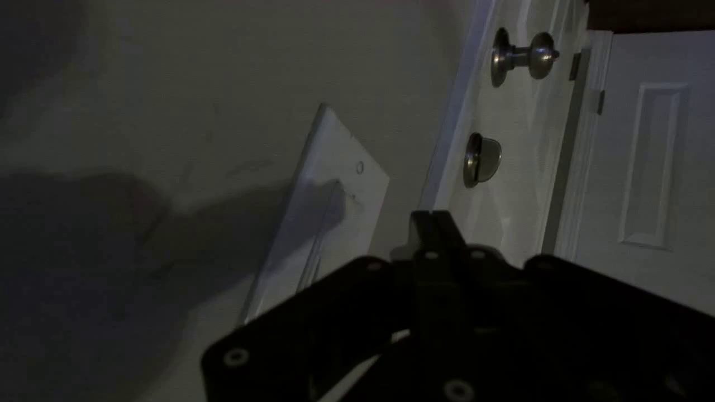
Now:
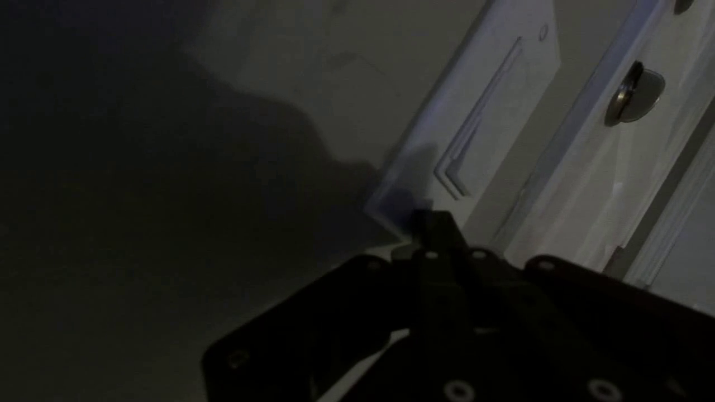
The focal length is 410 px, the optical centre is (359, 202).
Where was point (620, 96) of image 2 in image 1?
[469, 162]
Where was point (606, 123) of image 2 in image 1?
[467, 186]
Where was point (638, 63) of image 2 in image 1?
[475, 134]
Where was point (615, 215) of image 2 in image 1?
[515, 246]
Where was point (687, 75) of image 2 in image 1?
[532, 118]
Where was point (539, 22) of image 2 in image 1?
[352, 163]
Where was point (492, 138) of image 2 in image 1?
[341, 263]
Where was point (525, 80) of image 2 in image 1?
[357, 207]
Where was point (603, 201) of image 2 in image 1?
[497, 241]
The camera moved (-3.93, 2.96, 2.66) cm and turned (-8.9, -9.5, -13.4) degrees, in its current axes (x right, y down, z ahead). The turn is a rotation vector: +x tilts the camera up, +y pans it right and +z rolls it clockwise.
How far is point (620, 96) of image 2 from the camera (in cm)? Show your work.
In image 1: (469, 162)
Lens distortion: small
Corrected for the turn = (469, 162) rotated by (8.9, 9.5, 13.4) degrees = (564, 130)
Shift in x = 564 − 620 = -56 px
Pixels from centre = 564 − 359 = 205 px
Depth = (focal length × move right − pixels from centre × move ahead) ÷ shift = (410 × (-3.93) − 205 × 2.66) ÷ (-56) = (-1611.3 − 545.3) ÷ (-56) = -2156.6 ÷ (-56) = 38.5 cm
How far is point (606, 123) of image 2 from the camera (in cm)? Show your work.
In image 1: (467, 186)
Lens distortion: small
Corrected for the turn = (467, 186) rotated by (8.9, 9.5, 13.4) degrees = (554, 155)
Shift in x = 554 − 606 = -52 px
Pixels from centre = 554 − 359 = 195 px
Depth = (focal length × move right − pixels from centre × move ahead) ÷ shift = (410 × (-3.93) − 195 × 2.66) ÷ (-52) = (-1611.3 − 518.7) ÷ (-52) = -2130 ÷ (-52) = 41.0 cm
